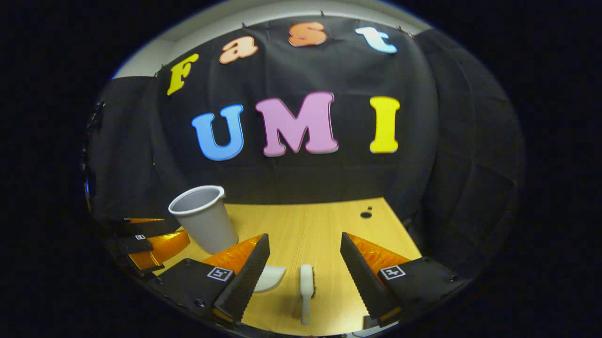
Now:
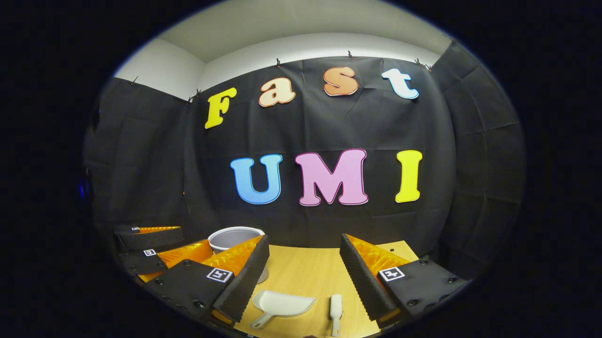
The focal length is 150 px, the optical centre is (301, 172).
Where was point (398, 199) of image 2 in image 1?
[373, 148]
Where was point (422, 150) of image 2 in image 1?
[400, 99]
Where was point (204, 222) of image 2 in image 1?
[174, 190]
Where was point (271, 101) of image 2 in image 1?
[232, 57]
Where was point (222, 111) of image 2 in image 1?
[183, 76]
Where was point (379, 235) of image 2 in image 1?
[353, 188]
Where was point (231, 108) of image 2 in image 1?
[192, 71]
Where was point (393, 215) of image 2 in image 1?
[368, 167]
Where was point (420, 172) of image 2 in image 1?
[397, 122]
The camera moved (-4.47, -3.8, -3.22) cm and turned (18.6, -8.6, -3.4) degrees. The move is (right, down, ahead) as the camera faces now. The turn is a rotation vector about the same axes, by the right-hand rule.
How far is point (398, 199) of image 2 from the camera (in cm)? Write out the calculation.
In image 1: (373, 148)
Lens distortion: too large to triangulate
Estimated depth ≈ 47.6 cm
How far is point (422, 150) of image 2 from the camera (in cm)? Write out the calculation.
In image 1: (400, 99)
Lens distortion: too large to triangulate
Estimated depth ≈ 43.0 cm
